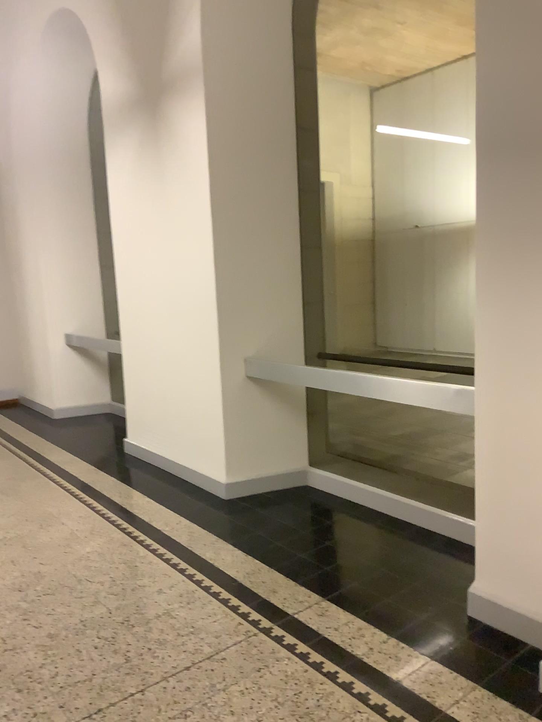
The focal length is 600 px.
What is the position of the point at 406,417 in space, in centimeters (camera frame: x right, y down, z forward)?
(100, 47, 440)

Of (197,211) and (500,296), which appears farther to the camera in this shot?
(197,211)

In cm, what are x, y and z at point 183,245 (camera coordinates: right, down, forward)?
(-61, -76, 422)

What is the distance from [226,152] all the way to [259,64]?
0.61 m

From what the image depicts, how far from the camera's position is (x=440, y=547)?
321cm

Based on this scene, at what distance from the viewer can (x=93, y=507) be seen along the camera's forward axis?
3.99 metres

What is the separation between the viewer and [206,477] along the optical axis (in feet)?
14.2

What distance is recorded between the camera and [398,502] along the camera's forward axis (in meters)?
3.62

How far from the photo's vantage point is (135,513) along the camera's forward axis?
3.86m

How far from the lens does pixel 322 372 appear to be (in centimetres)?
346

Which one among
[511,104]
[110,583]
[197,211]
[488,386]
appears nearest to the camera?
[511,104]

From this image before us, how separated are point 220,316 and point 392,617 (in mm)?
2182

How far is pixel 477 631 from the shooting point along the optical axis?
245cm

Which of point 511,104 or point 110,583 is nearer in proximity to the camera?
point 511,104

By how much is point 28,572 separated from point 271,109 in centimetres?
315

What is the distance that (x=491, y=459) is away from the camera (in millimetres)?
2451

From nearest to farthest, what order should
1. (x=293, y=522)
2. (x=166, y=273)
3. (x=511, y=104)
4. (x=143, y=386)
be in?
(x=511, y=104) < (x=293, y=522) < (x=166, y=273) < (x=143, y=386)

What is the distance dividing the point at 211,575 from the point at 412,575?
997mm

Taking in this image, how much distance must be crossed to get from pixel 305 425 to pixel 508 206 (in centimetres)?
244

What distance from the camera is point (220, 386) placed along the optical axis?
4066mm

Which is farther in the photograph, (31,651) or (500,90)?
(31,651)

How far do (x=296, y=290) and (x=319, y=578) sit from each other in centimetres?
196

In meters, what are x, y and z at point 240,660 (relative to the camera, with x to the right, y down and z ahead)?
(-0.12, 1.21, 2.36)
